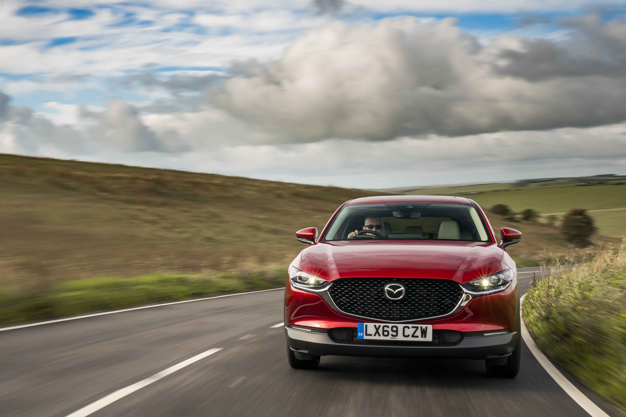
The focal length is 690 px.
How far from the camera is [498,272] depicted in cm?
601

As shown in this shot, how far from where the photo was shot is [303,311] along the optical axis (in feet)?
19.9

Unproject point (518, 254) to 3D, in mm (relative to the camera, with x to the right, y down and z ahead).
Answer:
(12541, 2809, 42092)

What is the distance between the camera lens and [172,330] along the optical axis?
9534mm

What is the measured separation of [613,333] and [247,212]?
42.9 meters

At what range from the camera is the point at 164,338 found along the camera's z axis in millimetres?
8667

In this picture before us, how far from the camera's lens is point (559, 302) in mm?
8540

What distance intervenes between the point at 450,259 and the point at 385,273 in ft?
2.17

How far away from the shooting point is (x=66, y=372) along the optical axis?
6.44m

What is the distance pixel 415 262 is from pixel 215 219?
3782cm

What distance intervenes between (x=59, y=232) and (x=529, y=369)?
92.4 feet

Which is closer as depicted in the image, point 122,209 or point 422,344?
point 422,344

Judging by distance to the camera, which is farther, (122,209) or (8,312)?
(122,209)

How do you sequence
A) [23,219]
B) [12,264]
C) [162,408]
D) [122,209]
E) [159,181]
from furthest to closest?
[159,181]
[122,209]
[23,219]
[12,264]
[162,408]

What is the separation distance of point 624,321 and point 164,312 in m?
7.85

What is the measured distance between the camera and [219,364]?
679 cm

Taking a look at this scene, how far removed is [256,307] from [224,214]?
33.7 m

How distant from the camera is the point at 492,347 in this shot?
5673 millimetres

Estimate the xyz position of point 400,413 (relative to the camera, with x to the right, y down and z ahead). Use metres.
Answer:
(0.63, 1.47, 4.89)

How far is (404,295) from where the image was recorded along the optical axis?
574 centimetres

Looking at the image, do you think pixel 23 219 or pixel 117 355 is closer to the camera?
pixel 117 355

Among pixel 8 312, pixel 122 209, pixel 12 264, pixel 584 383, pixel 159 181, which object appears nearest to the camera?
pixel 584 383

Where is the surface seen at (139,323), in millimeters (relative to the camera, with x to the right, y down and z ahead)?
(-2607, 1737, 10404)
